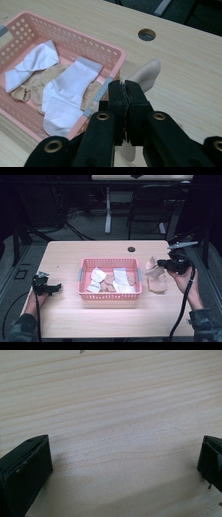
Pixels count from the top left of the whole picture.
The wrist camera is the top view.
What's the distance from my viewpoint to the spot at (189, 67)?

Around 36.4 centimeters.

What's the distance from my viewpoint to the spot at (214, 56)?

Around 37.6 centimeters.

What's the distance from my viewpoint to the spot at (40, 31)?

Around 40.2 centimeters.

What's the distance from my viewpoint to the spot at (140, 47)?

Around 40.0 centimeters.

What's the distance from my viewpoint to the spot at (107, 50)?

Around 31.4 centimeters.

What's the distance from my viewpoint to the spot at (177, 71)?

Around 36.0 centimeters.

